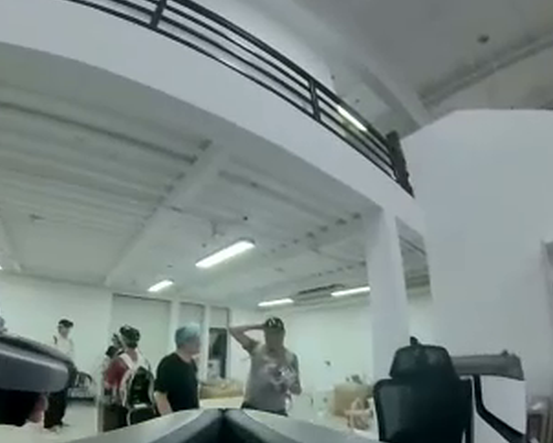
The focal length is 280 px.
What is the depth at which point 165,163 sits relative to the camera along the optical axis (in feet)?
6.996

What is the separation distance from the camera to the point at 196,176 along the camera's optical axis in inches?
80.94

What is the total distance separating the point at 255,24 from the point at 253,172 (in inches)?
73.15

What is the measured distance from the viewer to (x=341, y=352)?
5861 millimetres

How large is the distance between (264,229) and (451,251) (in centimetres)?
212.3

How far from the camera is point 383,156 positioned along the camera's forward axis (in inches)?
137.66

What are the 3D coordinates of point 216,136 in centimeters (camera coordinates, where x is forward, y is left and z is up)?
(161.3, 34.2, 51.6)

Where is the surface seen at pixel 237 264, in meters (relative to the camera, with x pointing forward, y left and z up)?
(4.598, 0.661, -0.727)

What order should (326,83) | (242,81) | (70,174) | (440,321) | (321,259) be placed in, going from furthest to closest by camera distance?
(321,259) → (326,83) → (440,321) → (70,174) → (242,81)

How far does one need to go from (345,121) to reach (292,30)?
160.2 centimetres

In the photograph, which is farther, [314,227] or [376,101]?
[376,101]

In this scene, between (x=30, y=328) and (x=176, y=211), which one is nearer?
(x=176, y=211)

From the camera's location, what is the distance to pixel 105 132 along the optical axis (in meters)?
1.733

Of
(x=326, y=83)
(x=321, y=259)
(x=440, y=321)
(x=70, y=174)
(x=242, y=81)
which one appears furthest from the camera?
(x=321, y=259)

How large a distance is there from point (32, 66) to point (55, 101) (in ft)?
1.683

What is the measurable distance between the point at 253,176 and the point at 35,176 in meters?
2.054

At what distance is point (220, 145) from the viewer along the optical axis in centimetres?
170.7

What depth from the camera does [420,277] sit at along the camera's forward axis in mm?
5021

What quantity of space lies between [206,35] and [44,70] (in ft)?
4.483

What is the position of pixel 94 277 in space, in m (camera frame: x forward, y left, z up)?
(4.723, 3.678, -1.057)

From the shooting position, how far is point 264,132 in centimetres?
169.0

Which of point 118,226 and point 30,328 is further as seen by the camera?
point 30,328

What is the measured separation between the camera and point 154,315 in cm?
558.3
